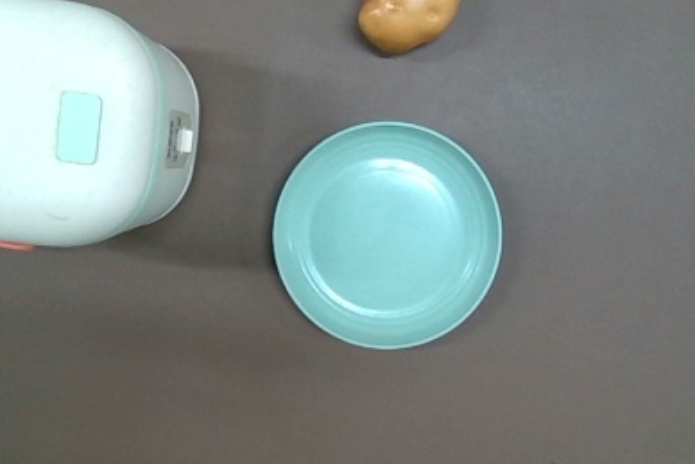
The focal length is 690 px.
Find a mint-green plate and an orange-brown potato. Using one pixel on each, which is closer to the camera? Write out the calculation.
Mint-green plate: at (387, 219), depth ~ 61.6 cm
Orange-brown potato: at (411, 4), depth ~ 55.2 cm
Comparison: 55.2 < 61.6
Closer: orange-brown potato
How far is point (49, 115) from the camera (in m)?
0.43
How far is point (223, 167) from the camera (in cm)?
62.0
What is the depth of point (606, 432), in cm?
63.8
